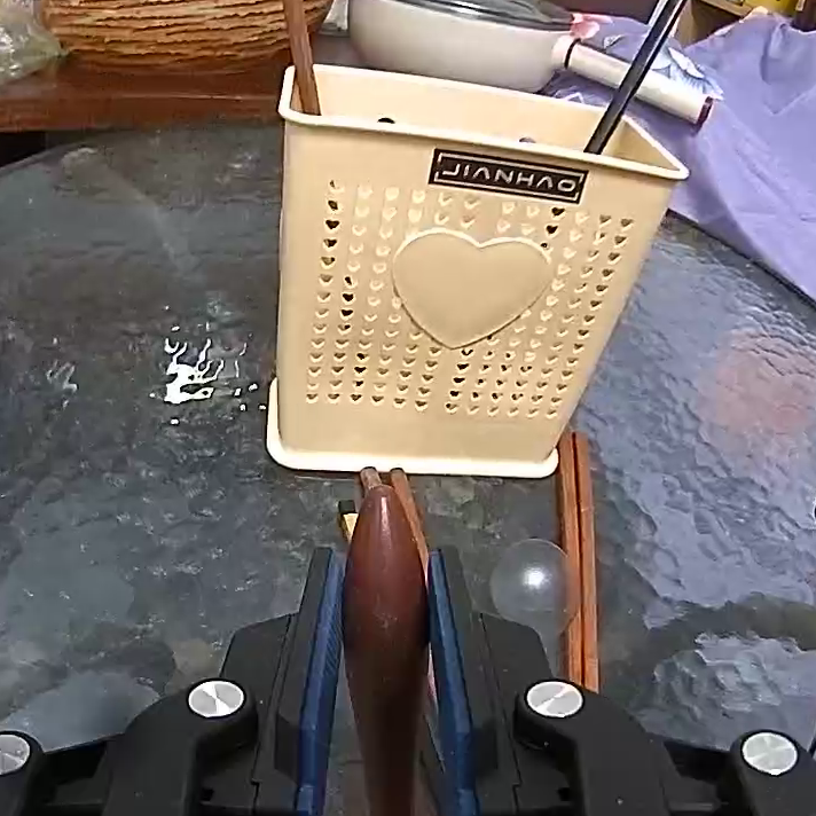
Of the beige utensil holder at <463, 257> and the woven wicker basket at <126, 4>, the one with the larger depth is the woven wicker basket.
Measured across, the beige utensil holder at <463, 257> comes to 5 inches.
